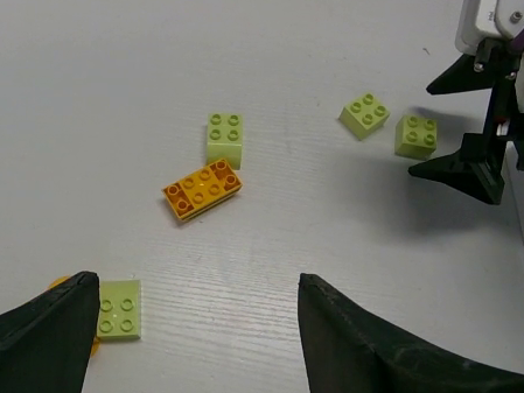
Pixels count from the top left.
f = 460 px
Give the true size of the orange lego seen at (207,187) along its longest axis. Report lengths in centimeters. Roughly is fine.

6 cm

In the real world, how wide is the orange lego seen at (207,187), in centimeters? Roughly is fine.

3 cm

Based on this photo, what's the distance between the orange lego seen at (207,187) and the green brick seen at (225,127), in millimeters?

62 mm

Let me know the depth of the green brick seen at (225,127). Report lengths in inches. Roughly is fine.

16 in

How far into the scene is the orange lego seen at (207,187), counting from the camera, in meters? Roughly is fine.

0.40 m

